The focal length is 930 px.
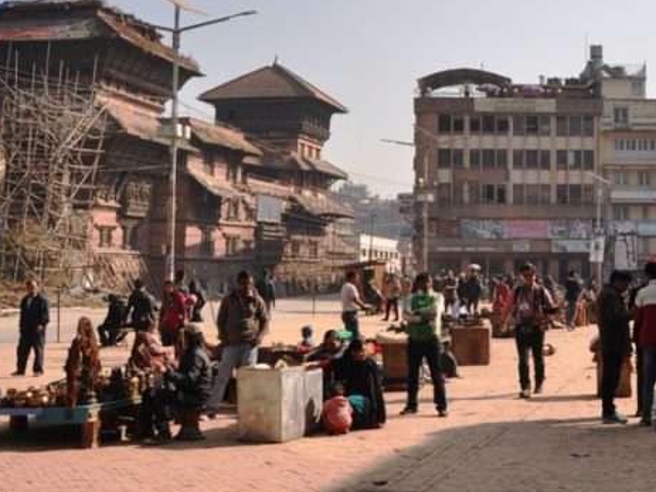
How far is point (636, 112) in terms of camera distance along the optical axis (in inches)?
2757

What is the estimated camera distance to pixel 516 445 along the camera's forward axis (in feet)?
32.3

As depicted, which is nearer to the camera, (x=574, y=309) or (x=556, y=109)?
(x=574, y=309)

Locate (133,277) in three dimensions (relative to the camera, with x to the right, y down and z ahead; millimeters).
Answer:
(-9743, 1558, 50005)

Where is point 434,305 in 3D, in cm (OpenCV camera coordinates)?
(137, 77, 1192)

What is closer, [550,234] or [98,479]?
[98,479]

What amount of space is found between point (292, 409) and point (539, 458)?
2862 mm

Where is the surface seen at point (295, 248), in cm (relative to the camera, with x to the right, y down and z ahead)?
(-213, 17, 6588)

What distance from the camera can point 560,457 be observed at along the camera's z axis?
29.9 ft

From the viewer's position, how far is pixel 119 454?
33.2ft

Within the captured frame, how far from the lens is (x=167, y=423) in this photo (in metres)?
11.0

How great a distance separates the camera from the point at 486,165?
6937cm

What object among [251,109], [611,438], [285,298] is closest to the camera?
[611,438]

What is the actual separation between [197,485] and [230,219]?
50094 mm

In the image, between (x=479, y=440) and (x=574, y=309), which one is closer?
(x=479, y=440)

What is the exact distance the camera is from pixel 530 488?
7817mm

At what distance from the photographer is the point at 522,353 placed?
44.3 ft

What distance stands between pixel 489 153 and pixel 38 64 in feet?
108

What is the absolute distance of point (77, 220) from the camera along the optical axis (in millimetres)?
45688

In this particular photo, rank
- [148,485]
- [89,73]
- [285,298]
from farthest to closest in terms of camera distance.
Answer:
[285,298]
[89,73]
[148,485]

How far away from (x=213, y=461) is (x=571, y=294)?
2325cm

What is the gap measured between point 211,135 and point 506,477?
49859 mm

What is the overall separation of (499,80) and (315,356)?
62170mm
